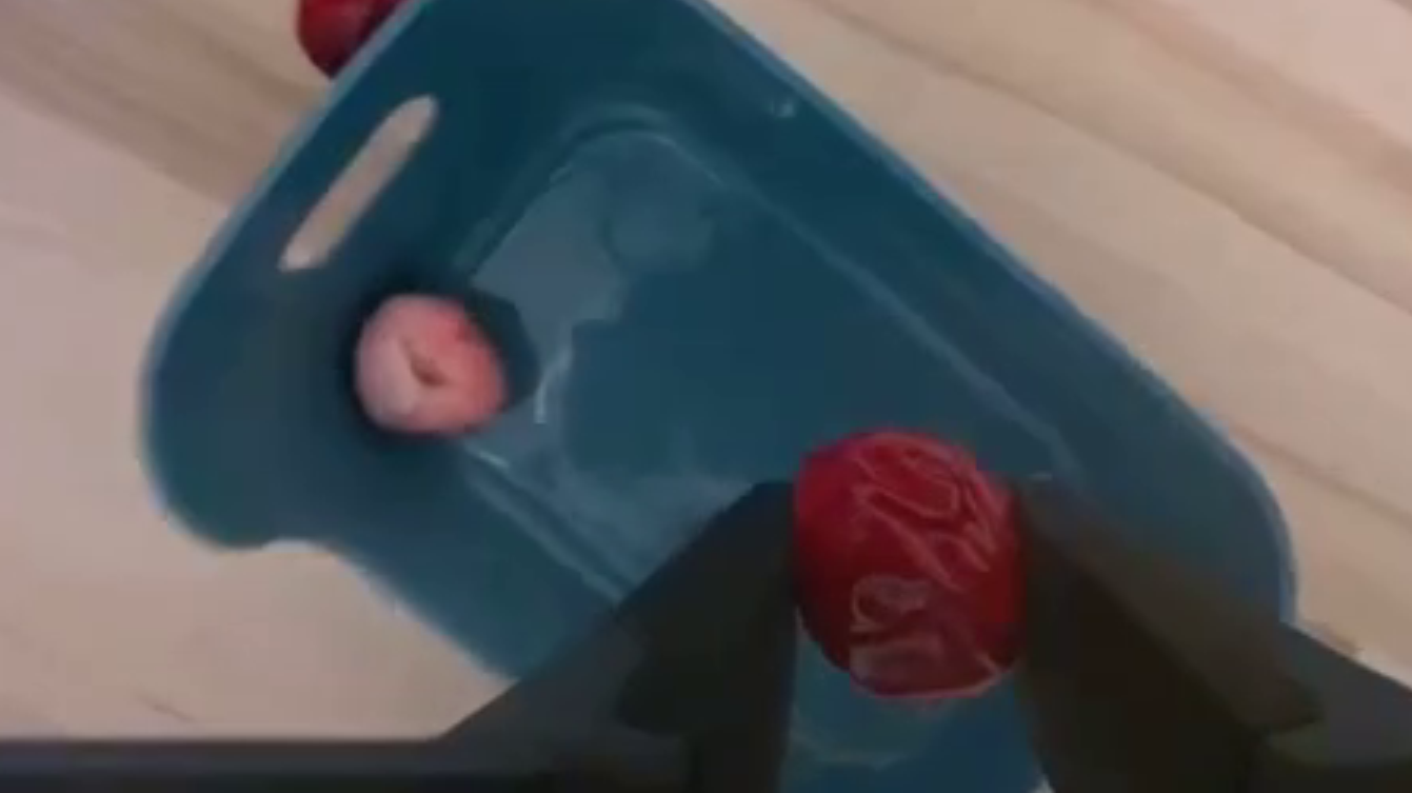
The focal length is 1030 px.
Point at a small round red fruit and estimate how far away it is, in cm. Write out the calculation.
Pixel: (905, 522)
Edge pixels: (898, 429), (920, 697)
Size in pixels = sqrt((920 - 898)**2 + (697 - 429)**2) = 269 px
True size ~ 2.5 cm
Distance = focal length * true size / size in pixels = 1030 * 2.5 / 269 = 9.6 cm
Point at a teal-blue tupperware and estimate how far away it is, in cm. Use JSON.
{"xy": [734, 333], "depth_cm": 19.7}
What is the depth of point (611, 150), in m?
0.195
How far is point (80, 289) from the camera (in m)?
0.197
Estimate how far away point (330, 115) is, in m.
0.139
